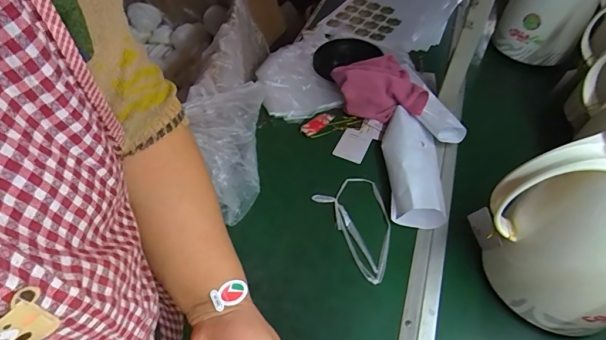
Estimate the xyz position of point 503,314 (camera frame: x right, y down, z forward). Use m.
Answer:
(0.249, 0.180, 0.479)

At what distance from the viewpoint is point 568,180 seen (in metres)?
0.362

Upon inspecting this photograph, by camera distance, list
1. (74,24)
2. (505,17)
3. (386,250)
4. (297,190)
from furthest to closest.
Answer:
1. (505,17)
2. (297,190)
3. (386,250)
4. (74,24)

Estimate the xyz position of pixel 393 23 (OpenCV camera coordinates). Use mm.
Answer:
(211, -344, 902)

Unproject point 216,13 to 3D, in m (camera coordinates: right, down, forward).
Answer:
(-0.233, -0.422, 1.038)

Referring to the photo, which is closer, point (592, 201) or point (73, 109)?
point (73, 109)

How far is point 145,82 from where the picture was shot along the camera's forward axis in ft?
1.063

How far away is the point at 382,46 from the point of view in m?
0.834

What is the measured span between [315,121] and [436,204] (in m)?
0.264

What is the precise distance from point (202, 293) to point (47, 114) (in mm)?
186

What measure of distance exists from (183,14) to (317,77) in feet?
1.997

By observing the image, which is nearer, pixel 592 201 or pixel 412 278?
pixel 592 201

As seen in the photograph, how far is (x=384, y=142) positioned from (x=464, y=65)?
0.663ft

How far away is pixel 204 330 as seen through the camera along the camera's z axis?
31.8cm

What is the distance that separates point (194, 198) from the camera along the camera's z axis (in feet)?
1.125

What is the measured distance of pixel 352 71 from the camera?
68.2cm

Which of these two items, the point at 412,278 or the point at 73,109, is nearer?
the point at 73,109

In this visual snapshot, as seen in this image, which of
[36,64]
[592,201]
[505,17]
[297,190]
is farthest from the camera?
[505,17]

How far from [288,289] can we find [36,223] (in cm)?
35.5

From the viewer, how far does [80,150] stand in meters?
0.224

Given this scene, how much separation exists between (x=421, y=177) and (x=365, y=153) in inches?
4.72

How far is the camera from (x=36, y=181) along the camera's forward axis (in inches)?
7.46

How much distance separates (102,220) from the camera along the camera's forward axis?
239 mm
